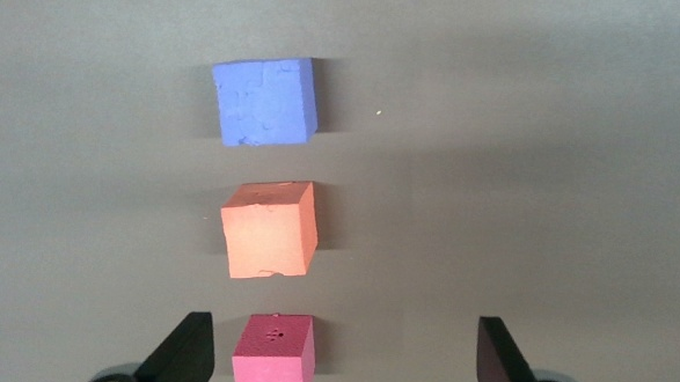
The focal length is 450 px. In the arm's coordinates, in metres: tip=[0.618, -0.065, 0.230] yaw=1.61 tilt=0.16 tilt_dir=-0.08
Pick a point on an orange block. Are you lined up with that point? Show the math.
Orange block: pixel (270, 229)
Spot straight below the gripper: (367, 176)
Error right in the picture ≈ -0.074 m
Error up in the picture ≈ -0.026 m
Picture right, in the arm's axes = (cos(yaw), sin(yaw)) = (cos(1.61), sin(1.61)) = (-0.039, 0.999)
Picture up, in the arm's axes = (-sin(yaw), cos(yaw)) = (-0.999, -0.039)
Move = error right · picture right + error up · picture up = -0.074 · (-0.039, 0.999) + (-0.026) · (-0.999, -0.039) = (0.029, -0.073) m
Goal = tip + move = (0.618, -0.065) + (0.029, -0.073) = (0.647, -0.138) m
Distance to move = √(0.029² + (-0.073)²) = 0.079 m
Lined up (within 0.02 m)? 0.079 ≥ 0.02, so no
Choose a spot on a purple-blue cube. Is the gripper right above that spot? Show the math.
Purple-blue cube: pixel (267, 103)
Spot straight below the gripper: (367, 176)
Error right in the picture ≈ -0.067 m
Error up in the picture ≈ 0.071 m
Picture right, in the arm's axes = (cos(yaw), sin(yaw)) = (cos(1.61), sin(1.61)) = (-0.039, 0.999)
Picture up, in the arm's axes = (-sin(yaw), cos(yaw)) = (-0.999, -0.039)
Move = error right · picture right + error up · picture up = -0.067 · (-0.039, 0.999) + 0.071 · (-0.999, -0.039) = (-0.068, -0.070) m
Goal = tip + move = (0.618, -0.065) + (-0.068, -0.070) = (0.550, -0.135) m
Distance to move = √((-0.068)² + (-0.070)²) = 0.098 m
Lined up (within 0.02 m)? 0.098 ≥ 0.02, so no
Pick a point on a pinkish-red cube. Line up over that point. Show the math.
Pinkish-red cube: pixel (275, 364)
Spot straight below the gripper: (367, 176)
Error right in the picture ≈ -0.081 m
Error up in the picture ≈ -0.151 m
Picture right, in the arm's axes = (cos(yaw), sin(yaw)) = (cos(1.61), sin(1.61)) = (-0.039, 0.999)
Picture up, in the arm's axes = (-sin(yaw), cos(yaw)) = (-0.999, -0.039)
Move = error right · picture right + error up · picture up = -0.081 · (-0.039, 0.999) + (-0.151) · (-0.999, -0.039) = (0.154, -0.075) m
Goal = tip + move = (0.618, -0.065) + (0.154, -0.075) = (0.772, -0.140) m
Distance to move = √(0.154² + (-0.075)²) = 0.171 m
Lined up before the move (within 0.02 m)? 0.171 ≥ 0.02, so no
